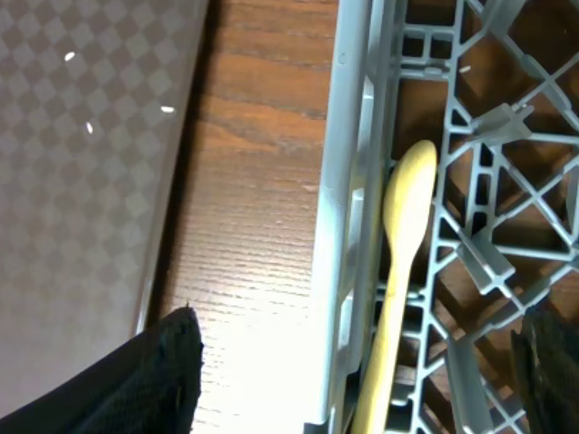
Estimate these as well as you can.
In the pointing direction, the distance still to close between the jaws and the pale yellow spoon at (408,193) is 11.5cm.
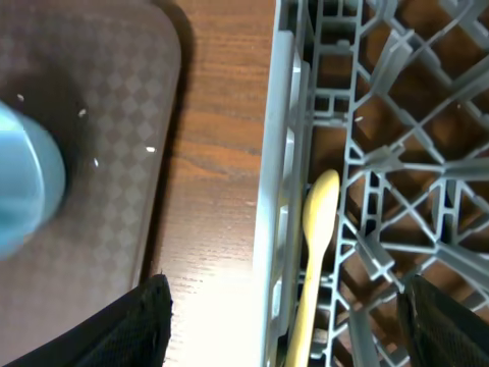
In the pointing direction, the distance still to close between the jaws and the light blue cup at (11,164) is 17.8cm.
